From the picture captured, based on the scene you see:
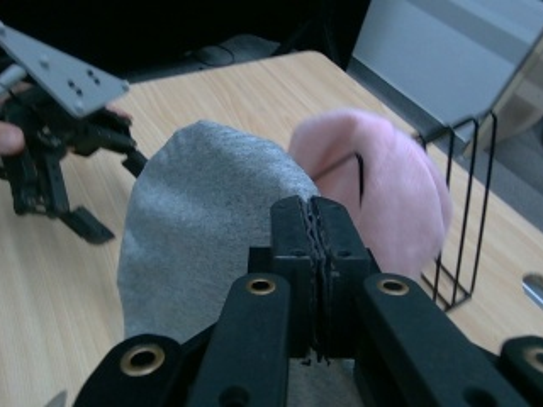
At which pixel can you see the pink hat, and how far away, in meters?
(391,192), 0.239 meters

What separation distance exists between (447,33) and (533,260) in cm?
125.3

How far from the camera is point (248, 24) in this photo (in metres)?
1.75

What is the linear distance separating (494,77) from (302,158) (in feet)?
4.41

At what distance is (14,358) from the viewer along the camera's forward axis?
0.30 metres

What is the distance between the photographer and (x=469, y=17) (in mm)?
1313

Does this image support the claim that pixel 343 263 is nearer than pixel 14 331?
Yes

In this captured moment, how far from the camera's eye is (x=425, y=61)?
1522mm

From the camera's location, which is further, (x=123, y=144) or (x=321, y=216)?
(x=123, y=144)

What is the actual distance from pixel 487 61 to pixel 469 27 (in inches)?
5.59

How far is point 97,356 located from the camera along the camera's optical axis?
1.008 feet

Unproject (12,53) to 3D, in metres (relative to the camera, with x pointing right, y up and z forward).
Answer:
(-0.172, 0.100, 0.244)

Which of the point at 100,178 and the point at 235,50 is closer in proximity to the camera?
the point at 100,178

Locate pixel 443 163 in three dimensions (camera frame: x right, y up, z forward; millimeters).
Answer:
(258, 60, 548)

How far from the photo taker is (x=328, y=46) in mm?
1495

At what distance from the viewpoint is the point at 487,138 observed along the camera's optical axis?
4.934ft

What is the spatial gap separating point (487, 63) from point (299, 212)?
153.0 centimetres

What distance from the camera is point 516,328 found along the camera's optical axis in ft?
1.25

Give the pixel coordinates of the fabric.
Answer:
(204, 211)
